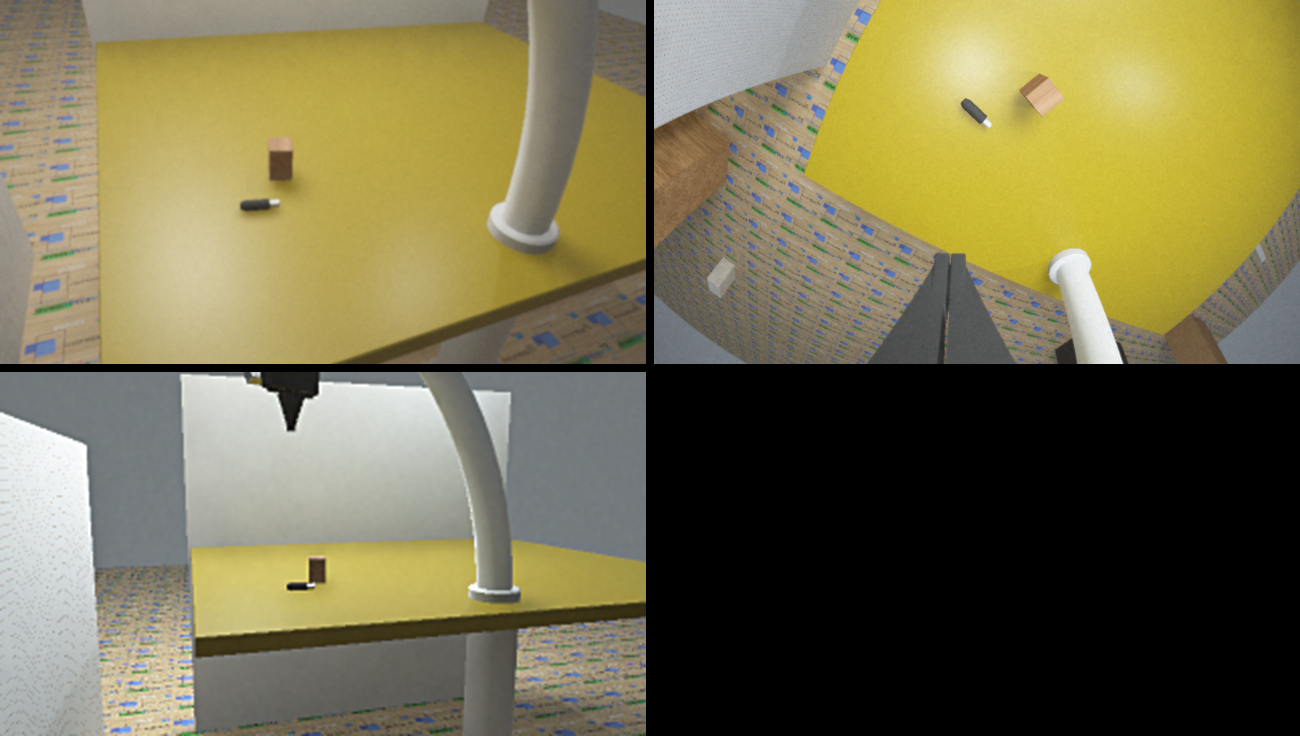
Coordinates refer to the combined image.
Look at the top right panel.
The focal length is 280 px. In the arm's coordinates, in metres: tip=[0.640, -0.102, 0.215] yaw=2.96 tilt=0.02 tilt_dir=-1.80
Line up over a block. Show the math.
Block: pixel (1042, 94)
Where the gripper would land: (963, 110)
Offset right in the picture ≈ 0.101 m
Offset up in the picture ≈ 0.035 m
Picture right, in the arm's axes = (cos(yaw), sin(yaw)) = (cos(2.96), sin(2.96)) = (-0.984, 0.181)
Picture up, in the arm's axes = (-sin(yaw), cos(yaw)) = (-0.181, -0.984)
Move = offset right × picture right + offset up × picture up = 0.101 × (-0.984, 0.181) + 0.035 × (-0.181, -0.984) = (-0.106, -0.016) m
New position = tip + move = (0.640, -0.102) + (-0.106, -0.016) = (0.534, -0.118) m
Length of the move = √((-0.106)² + (-0.016)²) = 0.107 m
Already lined up (within 0.02 m)? 0.107 ≥ 0.02, so no
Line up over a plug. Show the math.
Plug: pixel (975, 112)
Where the gripper would land: (963, 110)
Offset right in the picture ≈ 0.017 m
Offset up in the picture ≈ 0.000 m
Picture right, in the arm's axes = (cos(yaw), sin(yaw)) = (cos(2.96), sin(2.96)) = (-0.984, 0.181)
Picture up, in the arm's axes = (-sin(yaw), cos(yaw)) = (-0.181, -0.984)
Move = offset right × picture right + offset up × picture up = 0.017 × (-0.984, 0.181) + 0.000 × (-0.181, -0.984) = (-0.017, 0.003) m
New position = tip + move = (0.640, -0.102) + (-0.017, 0.003) = (0.623, -0.099) m
Length of the move = √((-0.017)² + 0.003²) = 0.017 m
Already lined up (within 0.02 m)? 0.017 < 0.02, so yes
